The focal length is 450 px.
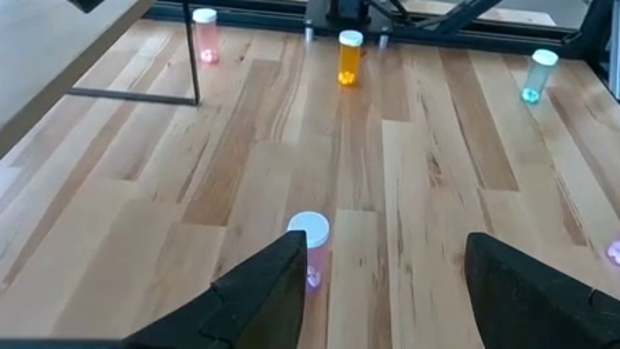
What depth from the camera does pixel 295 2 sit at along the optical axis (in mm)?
694

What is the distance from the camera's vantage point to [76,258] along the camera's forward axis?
351 millimetres

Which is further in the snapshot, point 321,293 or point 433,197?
point 433,197

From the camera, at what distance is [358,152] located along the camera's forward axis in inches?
17.81

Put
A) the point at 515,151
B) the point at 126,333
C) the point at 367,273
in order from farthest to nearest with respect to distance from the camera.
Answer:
the point at 515,151 → the point at 367,273 → the point at 126,333

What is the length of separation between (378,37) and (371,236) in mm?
362

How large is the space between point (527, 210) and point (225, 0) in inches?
20.95

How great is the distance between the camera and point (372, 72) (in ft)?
1.891

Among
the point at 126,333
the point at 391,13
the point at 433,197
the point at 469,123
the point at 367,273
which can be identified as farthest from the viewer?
the point at 391,13

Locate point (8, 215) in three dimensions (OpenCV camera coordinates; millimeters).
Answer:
(-240, 33, 381)

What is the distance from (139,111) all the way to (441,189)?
327 mm

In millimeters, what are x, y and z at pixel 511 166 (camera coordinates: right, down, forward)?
(209, -9, 443)

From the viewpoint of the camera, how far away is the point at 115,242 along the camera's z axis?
0.364 m

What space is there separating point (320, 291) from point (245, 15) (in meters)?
0.460

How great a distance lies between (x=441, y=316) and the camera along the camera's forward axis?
1.038ft

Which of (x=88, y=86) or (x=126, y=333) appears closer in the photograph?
(x=126, y=333)

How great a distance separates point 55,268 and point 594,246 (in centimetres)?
43.3

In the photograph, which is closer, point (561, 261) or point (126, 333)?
point (126, 333)

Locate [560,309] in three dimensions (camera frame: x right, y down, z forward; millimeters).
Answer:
(39, 21, 65)

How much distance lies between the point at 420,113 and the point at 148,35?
0.387 m

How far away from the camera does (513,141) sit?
1.554 feet

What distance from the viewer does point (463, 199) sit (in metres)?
0.405

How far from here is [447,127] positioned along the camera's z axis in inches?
19.30
